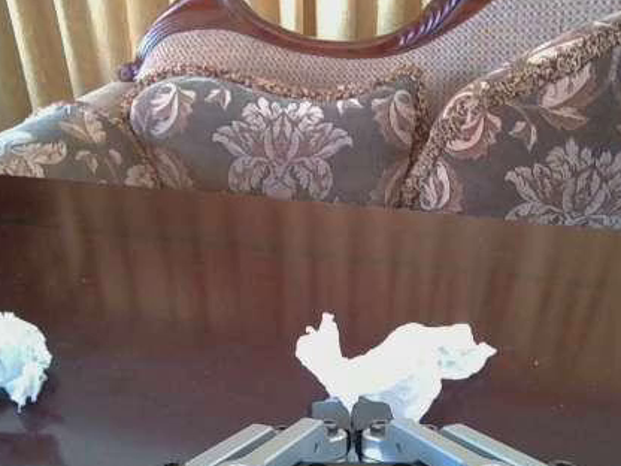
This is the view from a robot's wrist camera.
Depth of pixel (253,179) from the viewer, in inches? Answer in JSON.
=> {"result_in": 54.3}
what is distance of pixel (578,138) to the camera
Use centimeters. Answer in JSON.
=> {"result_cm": 118.0}
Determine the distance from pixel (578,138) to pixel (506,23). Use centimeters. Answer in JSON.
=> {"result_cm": 36.1}
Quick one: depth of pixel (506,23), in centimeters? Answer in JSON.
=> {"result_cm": 137.3}
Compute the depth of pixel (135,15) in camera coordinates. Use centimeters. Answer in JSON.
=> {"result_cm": 220.5}
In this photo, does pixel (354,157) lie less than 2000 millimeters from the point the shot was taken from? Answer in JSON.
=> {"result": true}
